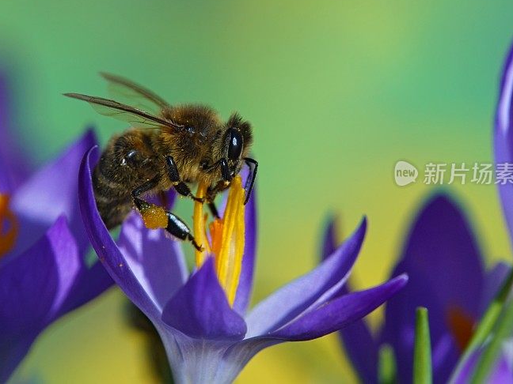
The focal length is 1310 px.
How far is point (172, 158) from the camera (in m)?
0.107
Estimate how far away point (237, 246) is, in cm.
10.2
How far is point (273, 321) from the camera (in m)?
0.102
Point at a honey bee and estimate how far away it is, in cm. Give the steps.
Location: (165, 156)
Opposite edges: (100, 157), (252, 159)
Size in pixels = √((252 - 100)² + (159 - 157)²) = 152 px
True size ≈ 1.2 cm
Distance from the camera = focal length × true size / size in pixels = 1310 × 1.2 / 152 = 10.3 cm
